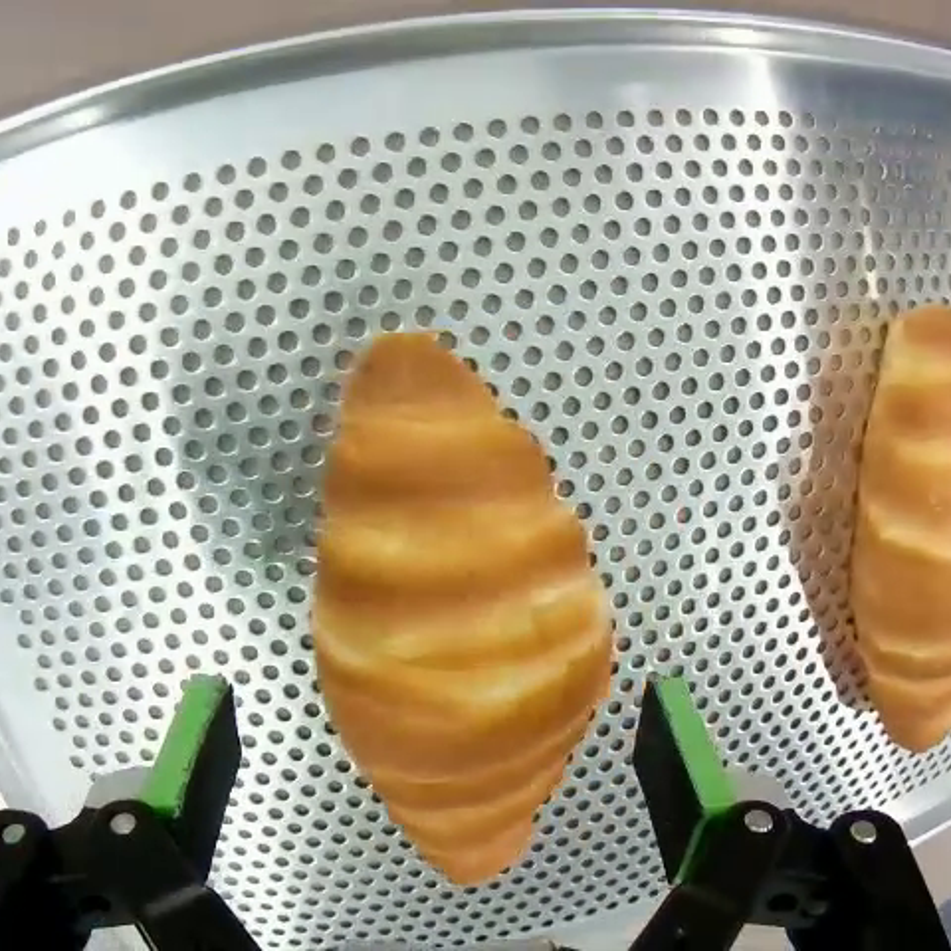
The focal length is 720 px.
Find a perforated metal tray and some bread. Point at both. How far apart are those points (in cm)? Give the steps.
Perforated metal tray: pixel (104, 308), depth: about 15.6 cm
Bread: pixel (460, 609), depth: about 14.0 cm
Gap in the image plane: about 10.8 cm
Depth gap = 15.6 - 14.0 = 1.6 cm
Total distance = sqrt(gap in the image plane^2 + depth gap^2) = sqrt(10.8^2 + 1.6^2) = 10.9 cm
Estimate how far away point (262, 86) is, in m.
0.145
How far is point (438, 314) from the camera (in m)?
0.165
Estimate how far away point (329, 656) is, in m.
0.149
